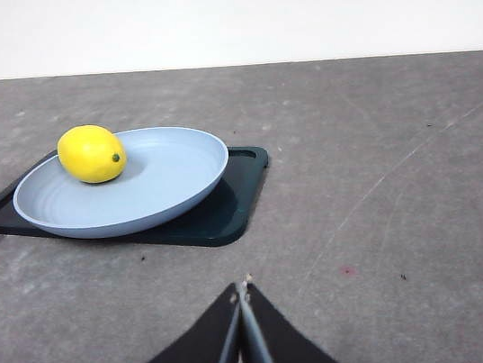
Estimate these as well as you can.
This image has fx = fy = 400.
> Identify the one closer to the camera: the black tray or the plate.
the black tray
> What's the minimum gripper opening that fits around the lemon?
roughly 64 mm
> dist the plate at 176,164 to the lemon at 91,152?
roughly 85 mm
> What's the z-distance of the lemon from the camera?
roughly 384 mm
